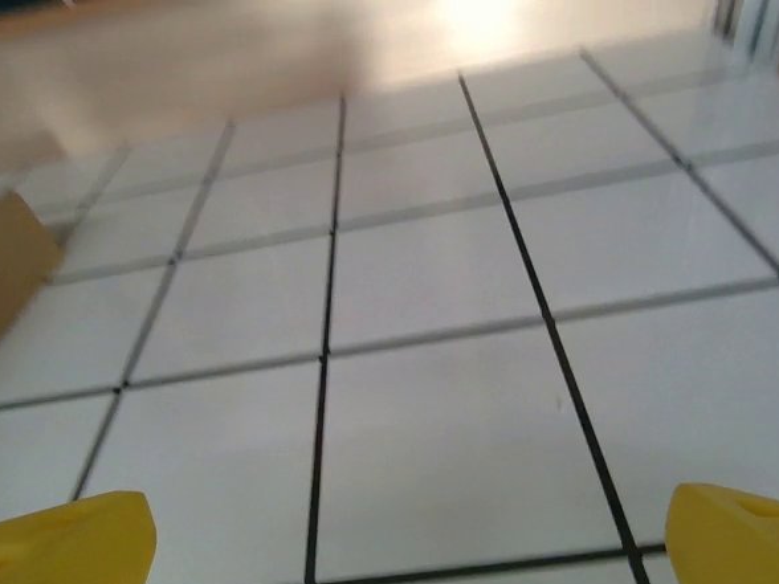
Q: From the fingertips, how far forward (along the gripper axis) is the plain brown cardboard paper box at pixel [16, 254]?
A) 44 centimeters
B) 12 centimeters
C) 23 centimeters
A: C
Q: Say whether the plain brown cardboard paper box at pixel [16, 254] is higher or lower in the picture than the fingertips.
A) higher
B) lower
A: A
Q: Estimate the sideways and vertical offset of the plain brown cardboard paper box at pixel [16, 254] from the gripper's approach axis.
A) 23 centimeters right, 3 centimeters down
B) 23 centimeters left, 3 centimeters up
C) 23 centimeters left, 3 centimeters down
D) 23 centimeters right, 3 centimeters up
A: C
